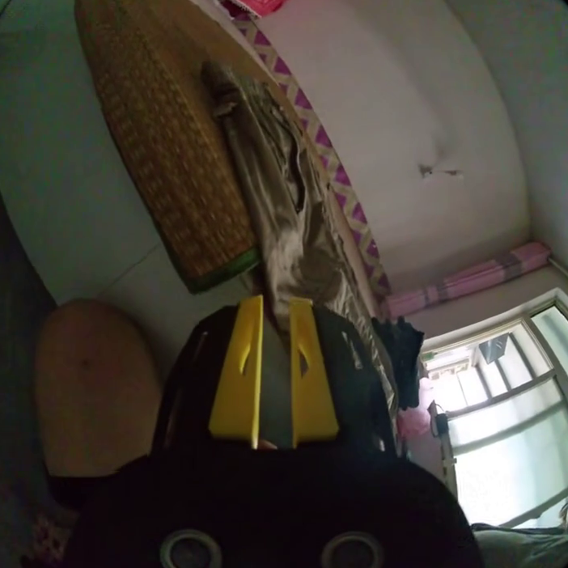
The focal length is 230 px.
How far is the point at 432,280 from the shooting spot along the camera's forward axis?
237.5 centimetres

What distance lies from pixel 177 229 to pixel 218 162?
3.25 inches

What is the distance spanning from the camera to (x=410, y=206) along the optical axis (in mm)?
1990

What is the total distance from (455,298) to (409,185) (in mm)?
1289

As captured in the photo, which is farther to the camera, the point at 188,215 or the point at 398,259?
the point at 398,259

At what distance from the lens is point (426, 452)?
1194mm

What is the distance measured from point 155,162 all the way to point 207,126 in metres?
0.07

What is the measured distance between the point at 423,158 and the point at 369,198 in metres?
0.66

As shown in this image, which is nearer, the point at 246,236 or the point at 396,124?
the point at 246,236

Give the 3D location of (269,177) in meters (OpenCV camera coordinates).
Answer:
(-0.016, -0.125, 0.252)

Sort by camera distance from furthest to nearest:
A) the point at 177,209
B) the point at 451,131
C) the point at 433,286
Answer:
the point at 433,286
the point at 451,131
the point at 177,209

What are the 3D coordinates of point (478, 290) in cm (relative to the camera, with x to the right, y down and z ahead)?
(214.7, 3.5, 197.6)

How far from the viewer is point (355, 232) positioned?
2.19 metres

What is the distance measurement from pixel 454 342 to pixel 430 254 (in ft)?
3.21

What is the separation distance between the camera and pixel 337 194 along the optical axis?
6.582ft

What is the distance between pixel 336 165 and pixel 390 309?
5.113 ft

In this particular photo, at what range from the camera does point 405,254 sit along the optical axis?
7.443 feet

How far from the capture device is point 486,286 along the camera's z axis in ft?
6.32

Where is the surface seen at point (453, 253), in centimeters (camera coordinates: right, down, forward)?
(190.8, -36.5, 215.1)

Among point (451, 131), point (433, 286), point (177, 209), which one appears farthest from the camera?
point (433, 286)

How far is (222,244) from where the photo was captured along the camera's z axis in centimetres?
23.6

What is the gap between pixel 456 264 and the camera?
7.246 ft

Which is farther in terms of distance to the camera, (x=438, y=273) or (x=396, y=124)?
(x=438, y=273)
